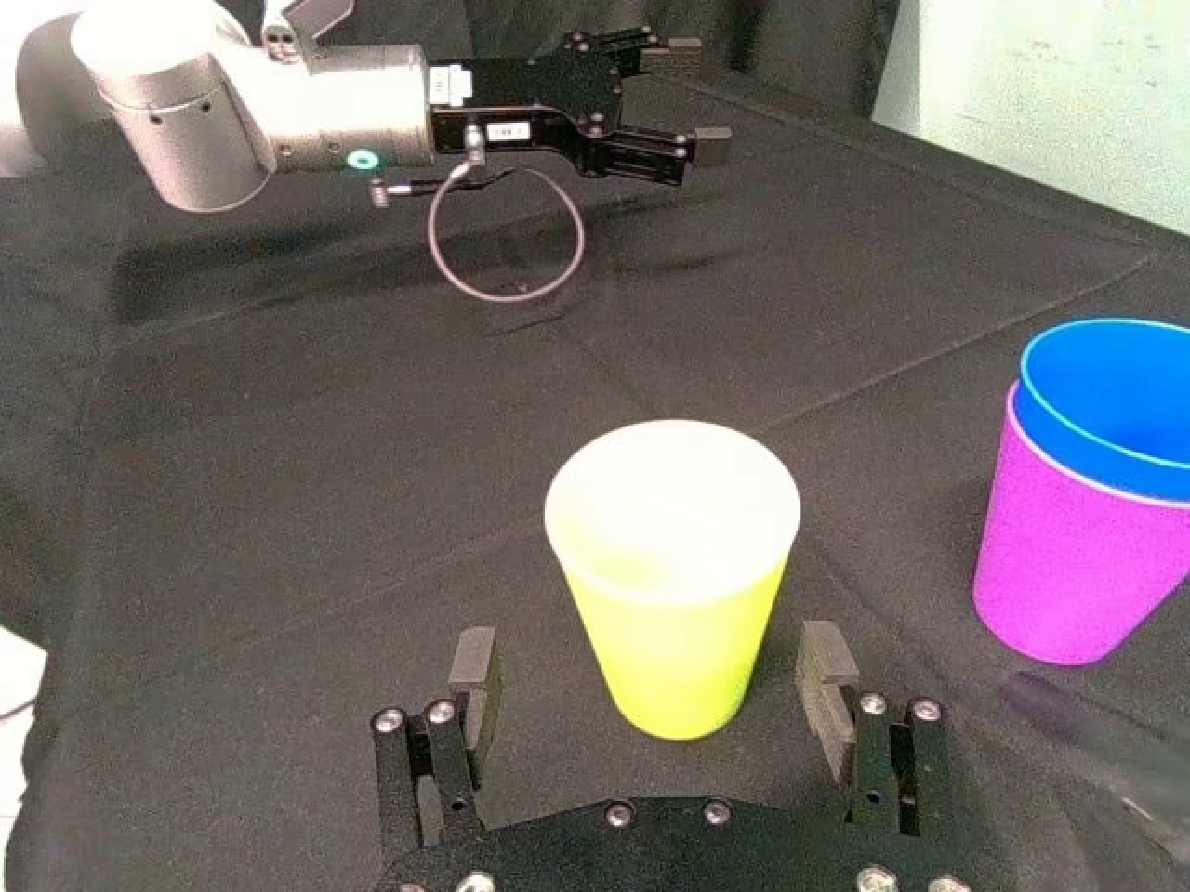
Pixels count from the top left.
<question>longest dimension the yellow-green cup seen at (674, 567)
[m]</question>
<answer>0.087 m or so.</answer>
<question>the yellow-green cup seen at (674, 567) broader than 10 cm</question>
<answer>No</answer>
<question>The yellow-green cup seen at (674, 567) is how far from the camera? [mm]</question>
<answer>Roughly 217 mm.</answer>
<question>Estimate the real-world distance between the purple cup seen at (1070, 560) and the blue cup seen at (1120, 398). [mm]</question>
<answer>~57 mm</answer>
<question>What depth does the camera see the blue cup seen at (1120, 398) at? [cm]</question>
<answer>21.6 cm.</answer>
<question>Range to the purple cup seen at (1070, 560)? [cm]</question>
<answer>Around 19.6 cm.</answer>
